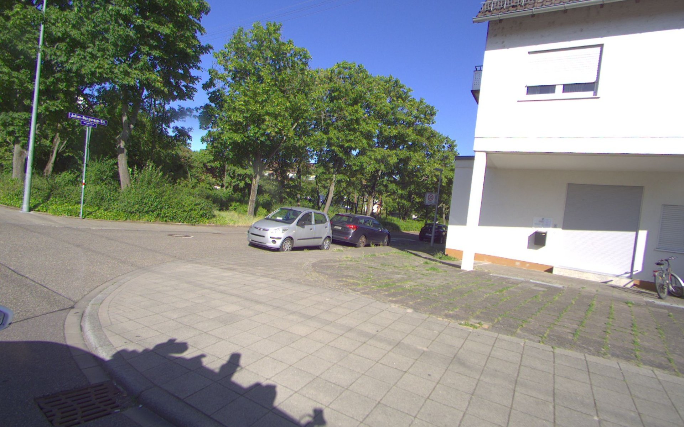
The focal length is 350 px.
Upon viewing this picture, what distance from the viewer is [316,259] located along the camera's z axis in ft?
34.6

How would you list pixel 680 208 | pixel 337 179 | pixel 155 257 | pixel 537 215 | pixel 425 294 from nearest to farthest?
pixel 425 294 < pixel 155 257 < pixel 680 208 < pixel 537 215 < pixel 337 179

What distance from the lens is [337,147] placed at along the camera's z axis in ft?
86.9

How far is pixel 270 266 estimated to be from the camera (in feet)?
27.6

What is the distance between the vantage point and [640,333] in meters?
5.28

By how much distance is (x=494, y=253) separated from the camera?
12999 millimetres

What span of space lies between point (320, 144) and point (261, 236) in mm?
14764

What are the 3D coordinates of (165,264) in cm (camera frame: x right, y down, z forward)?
(-397, 89, 782)

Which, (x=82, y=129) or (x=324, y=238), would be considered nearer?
(x=324, y=238)

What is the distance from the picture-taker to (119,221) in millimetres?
14499

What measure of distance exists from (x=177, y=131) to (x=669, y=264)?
23.8 m

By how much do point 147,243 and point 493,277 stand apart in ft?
32.5

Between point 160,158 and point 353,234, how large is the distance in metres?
12.1

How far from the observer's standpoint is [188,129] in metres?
22.3

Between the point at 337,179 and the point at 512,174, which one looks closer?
the point at 512,174

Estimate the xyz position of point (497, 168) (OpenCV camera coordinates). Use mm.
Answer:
(5612, -1929, 12775)

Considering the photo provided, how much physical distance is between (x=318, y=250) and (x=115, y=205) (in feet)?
29.2

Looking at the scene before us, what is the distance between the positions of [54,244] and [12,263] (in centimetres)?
241

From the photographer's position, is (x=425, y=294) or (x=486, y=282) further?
(x=486, y=282)

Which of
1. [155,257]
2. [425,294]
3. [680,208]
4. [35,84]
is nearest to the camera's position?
[425,294]

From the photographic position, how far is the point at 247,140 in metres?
21.8

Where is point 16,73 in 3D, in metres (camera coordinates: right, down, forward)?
(-13.58, -5.97, 14.60)

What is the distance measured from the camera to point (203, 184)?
42.4 meters
